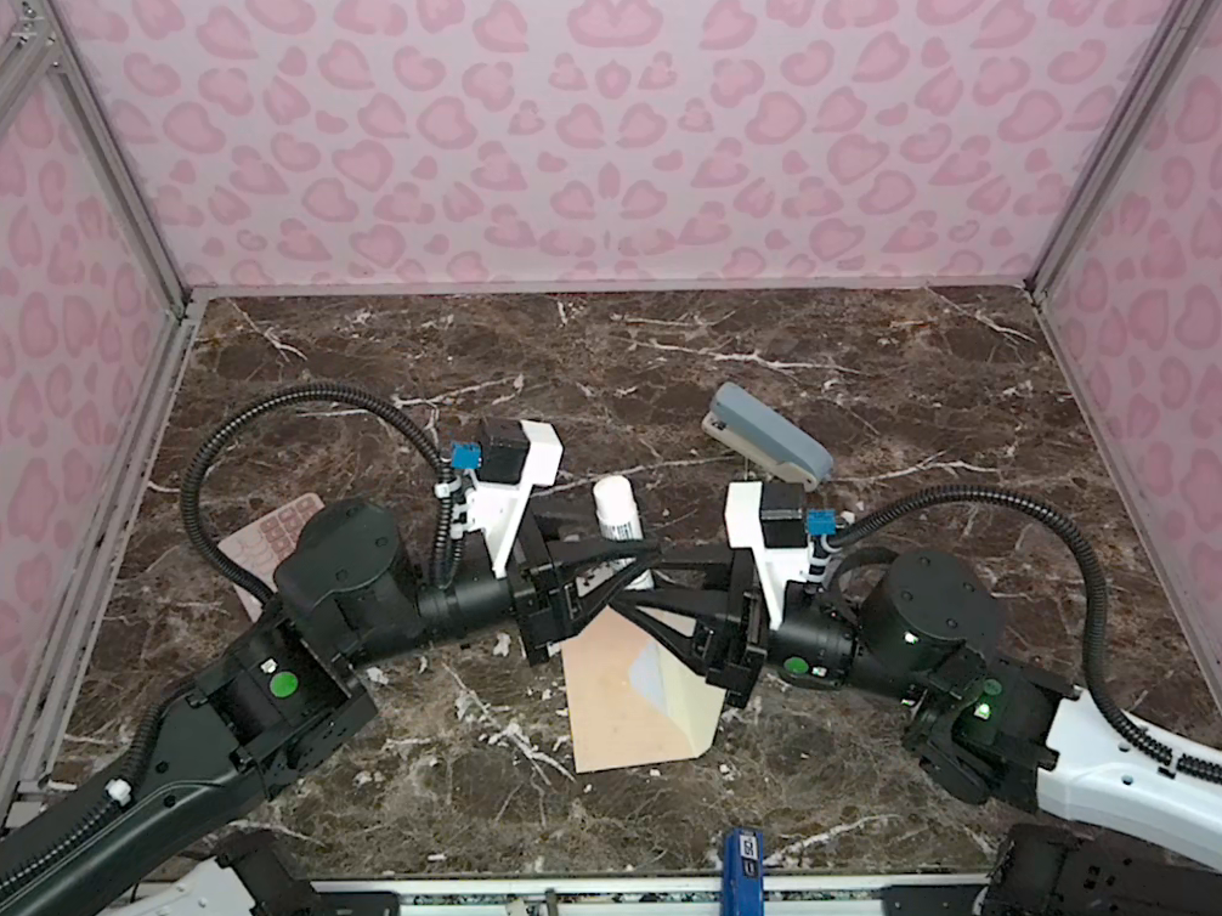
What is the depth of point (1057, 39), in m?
0.994
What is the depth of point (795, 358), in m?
1.153
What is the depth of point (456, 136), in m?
1.094
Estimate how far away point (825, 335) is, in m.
1.183
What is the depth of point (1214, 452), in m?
0.969
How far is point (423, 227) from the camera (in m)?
1.194
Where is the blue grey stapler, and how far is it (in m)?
(736, 418), 1.033 m
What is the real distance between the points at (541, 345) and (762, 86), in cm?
41.1
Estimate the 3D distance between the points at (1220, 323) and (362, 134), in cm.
96.9
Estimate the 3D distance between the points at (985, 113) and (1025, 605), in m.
0.560
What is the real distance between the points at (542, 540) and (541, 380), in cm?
57.5
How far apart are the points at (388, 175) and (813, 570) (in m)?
0.767
